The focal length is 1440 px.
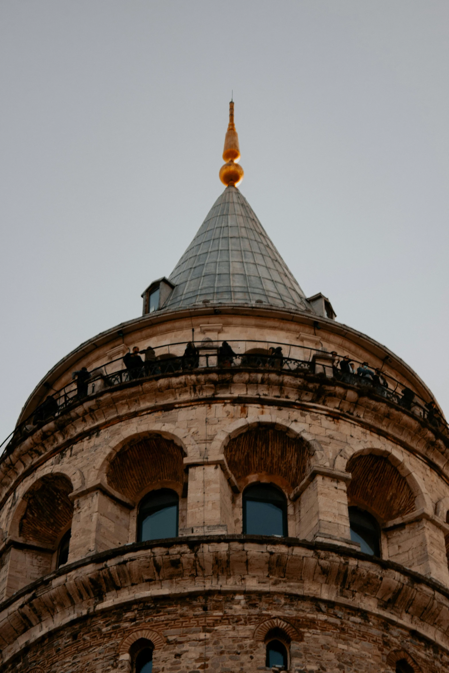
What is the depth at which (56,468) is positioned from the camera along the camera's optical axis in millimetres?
31047

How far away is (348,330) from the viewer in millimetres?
34656

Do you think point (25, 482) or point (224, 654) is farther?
point (25, 482)

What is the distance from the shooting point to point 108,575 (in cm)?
2705

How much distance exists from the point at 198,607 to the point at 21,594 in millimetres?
3886

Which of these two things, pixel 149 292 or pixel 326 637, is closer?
pixel 326 637

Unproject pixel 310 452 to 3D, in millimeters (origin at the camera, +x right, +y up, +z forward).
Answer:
(1777, -2401, 29844)

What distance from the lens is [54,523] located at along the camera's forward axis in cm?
3120

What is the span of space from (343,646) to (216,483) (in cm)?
464

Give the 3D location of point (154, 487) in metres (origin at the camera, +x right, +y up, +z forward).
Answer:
(-1.49, -3.21, 30.61)

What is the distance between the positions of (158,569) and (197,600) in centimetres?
99

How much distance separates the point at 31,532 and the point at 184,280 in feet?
31.9

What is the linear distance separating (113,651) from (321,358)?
9869 mm

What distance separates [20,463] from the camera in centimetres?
3206

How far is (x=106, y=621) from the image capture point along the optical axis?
26.5m

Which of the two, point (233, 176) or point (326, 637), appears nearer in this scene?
point (326, 637)

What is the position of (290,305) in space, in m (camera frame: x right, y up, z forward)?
(1.68, 0.80, 36.66)

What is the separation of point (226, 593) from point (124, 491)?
4737 millimetres

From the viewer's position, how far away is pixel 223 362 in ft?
104

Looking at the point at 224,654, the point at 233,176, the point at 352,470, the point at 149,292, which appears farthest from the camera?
the point at 233,176

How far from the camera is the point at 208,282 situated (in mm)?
37438

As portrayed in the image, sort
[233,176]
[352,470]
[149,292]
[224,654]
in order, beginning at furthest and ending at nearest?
[233,176] → [149,292] → [352,470] → [224,654]

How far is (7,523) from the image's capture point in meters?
31.1
